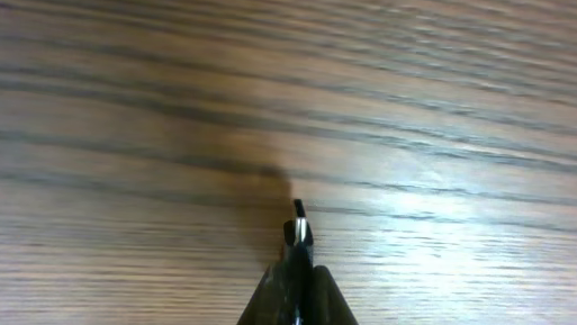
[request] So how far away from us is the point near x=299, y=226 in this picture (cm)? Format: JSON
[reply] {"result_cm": 9.1}
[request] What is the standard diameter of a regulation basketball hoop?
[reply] 18 inches (about 46 cm)
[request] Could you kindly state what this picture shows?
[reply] The picture shows a close view of a brown wood-grain surface with a dark, narrow-tipped tool extending in from the bottom edge and a bright reflection at the lower right.
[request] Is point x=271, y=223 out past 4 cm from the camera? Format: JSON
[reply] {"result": true}
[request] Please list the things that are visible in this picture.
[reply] A wood-grain surface and a dark, pointed gripper-like tool
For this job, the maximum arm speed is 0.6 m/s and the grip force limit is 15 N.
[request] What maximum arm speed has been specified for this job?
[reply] 0.6 m/s
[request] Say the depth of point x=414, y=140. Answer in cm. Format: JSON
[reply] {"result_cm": 9.0}
